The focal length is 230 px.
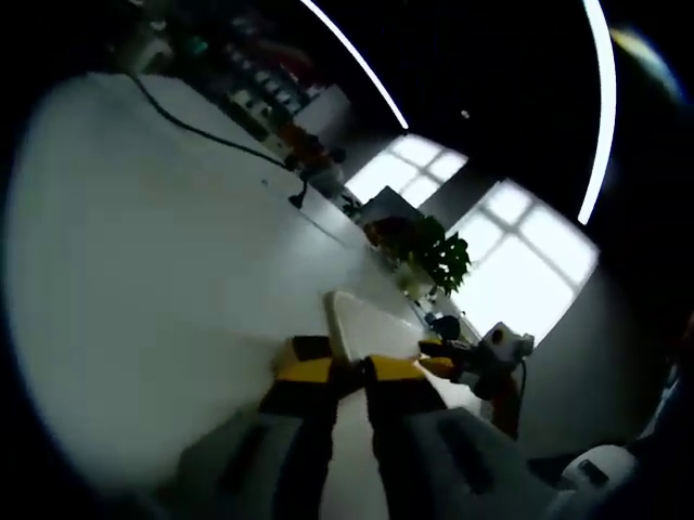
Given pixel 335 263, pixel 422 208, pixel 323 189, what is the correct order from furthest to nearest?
pixel 422 208
pixel 323 189
pixel 335 263

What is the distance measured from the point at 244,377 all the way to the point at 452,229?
9.663 feet

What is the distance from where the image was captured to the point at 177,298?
3.93 inches

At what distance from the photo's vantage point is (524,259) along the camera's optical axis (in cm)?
202.4

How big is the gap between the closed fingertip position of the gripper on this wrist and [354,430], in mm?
76

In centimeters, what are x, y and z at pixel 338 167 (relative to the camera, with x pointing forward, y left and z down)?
(267.6, 18.3, -111.7)

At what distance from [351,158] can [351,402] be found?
494.8cm

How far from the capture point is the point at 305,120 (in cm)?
420.3

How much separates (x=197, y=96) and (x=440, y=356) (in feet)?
3.33

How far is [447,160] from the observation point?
321.6 cm

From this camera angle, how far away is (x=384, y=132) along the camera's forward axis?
4.37 meters

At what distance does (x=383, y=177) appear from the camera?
385.9cm

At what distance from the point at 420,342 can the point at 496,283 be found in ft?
7.77

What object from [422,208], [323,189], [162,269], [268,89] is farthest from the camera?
[268,89]

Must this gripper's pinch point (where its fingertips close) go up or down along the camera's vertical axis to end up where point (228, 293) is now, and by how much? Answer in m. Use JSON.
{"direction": "up", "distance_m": 0.025}

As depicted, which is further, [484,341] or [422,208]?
[422,208]

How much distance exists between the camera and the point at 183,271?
11.8cm

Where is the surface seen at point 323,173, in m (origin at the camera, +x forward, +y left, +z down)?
(2.475, 0.343, -0.955)

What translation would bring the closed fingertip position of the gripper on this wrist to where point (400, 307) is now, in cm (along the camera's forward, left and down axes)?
(50.2, -13.7, 9.3)

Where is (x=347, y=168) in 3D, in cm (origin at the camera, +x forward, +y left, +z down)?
(451.8, 12.6, -185.8)

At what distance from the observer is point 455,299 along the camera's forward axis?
2353mm

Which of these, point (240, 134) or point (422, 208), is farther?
point (422, 208)

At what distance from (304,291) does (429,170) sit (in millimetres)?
3657

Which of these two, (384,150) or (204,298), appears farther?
(384,150)

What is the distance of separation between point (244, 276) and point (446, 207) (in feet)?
10.13

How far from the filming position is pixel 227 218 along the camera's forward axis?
21.3 centimetres

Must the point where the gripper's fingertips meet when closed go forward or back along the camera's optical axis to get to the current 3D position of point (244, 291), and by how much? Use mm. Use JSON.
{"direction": "forward", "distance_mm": 36}
